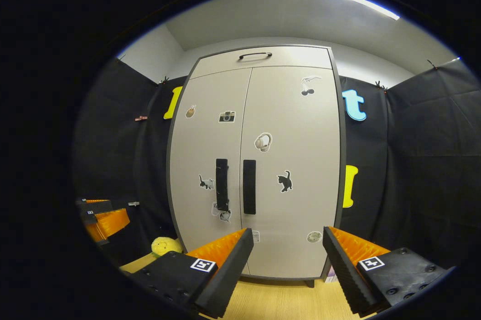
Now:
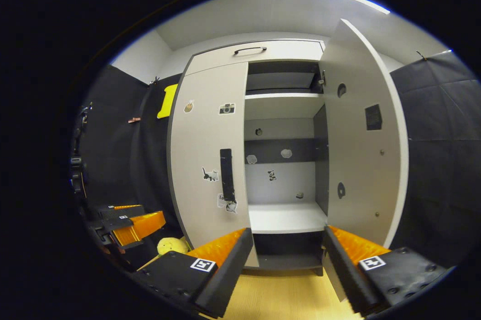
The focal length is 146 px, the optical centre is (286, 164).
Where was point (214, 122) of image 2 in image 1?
[213, 129]
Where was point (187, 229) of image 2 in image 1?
[181, 231]
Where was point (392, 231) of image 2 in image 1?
hidden
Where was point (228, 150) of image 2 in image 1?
[224, 161]
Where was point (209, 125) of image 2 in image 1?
[207, 133]
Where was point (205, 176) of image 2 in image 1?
[202, 183]
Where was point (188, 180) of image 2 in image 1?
[185, 186]
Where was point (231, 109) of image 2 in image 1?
[231, 118]
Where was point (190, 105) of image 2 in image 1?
[192, 110]
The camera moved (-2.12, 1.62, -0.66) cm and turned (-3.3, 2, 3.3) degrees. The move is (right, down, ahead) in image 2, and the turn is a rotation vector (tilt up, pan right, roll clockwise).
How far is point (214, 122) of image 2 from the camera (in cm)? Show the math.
In image 1: (213, 129)
Lens distortion: too large to triangulate
Estimated depth ≈ 33.0 cm
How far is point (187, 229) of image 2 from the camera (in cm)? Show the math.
In image 1: (181, 231)
Lens distortion: too large to triangulate
Estimated depth ≈ 35.7 cm
